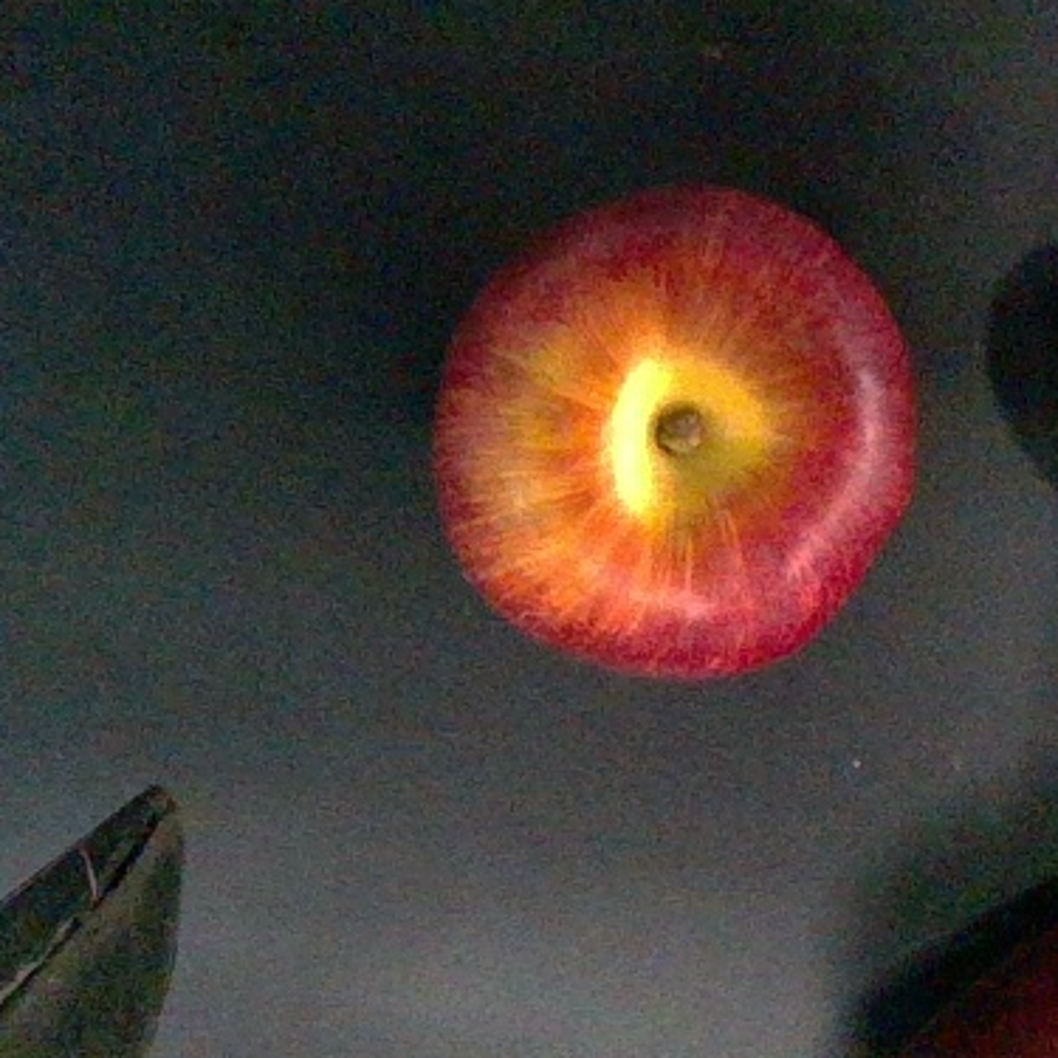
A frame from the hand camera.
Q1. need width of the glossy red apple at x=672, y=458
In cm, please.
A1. 7.3 cm

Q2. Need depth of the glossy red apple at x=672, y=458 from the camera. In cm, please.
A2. 16.9 cm

